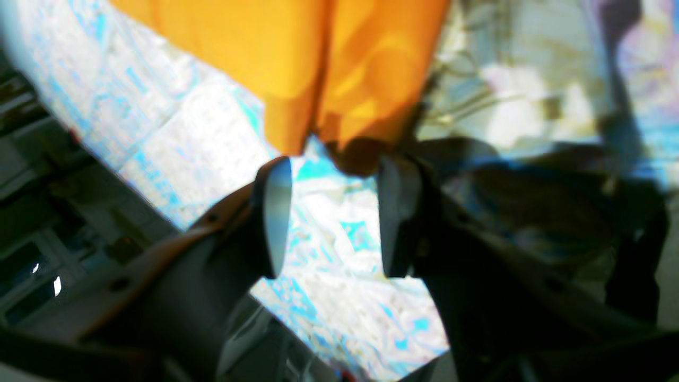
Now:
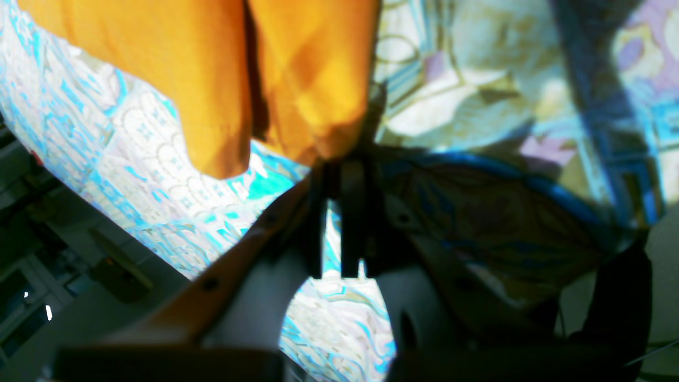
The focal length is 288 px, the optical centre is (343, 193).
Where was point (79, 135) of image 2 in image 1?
[134, 117]
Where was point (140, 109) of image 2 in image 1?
[207, 96]
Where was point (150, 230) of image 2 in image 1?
[183, 209]
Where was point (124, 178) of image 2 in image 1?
[171, 158]
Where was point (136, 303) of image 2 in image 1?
hidden
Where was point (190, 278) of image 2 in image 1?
hidden
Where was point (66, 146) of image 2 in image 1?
[115, 126]
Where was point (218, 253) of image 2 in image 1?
hidden
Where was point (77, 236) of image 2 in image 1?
[96, 214]
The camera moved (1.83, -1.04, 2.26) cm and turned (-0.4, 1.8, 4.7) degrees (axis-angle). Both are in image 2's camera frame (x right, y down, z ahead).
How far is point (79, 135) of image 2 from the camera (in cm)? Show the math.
Same point in image 1: (134, 117)
Lens distortion: small
Without the rotation = (134, 117) rotated by (0.4, -1.8, -4.7) degrees = (114, 131)
Parallax in x = 114 − 79 = 35 px
Pixels from centre = 114 − 343 = -229 px
Depth = (focal length × move right − pixels from centre × move ahead) ÷ parallax = (288 × 1.83 − (-229) × 2.26) ÷ 35 = (527.04 − (-517.54)) ÷ 35 = 1044.58 ÷ 35 = 29.8 cm
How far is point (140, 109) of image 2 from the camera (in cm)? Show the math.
Same point in image 1: (207, 96)
Lens distortion: small
Without the rotation = (207, 96) rotated by (0.4, -1.8, -4.7) degrees = (188, 104)
Parallax in x = 188 − 140 = 48 px
Pixels from centre = 188 − 343 = -155 px
Depth = (focal length × move right − pixels from centre × move ahead) ÷ parallax = (288 × 1.83 − (-155) × 2.26) ÷ 48 = (527.04 − (-350.3)) ÷ 48 = 877.34 ÷ 48 = 18.3 cm
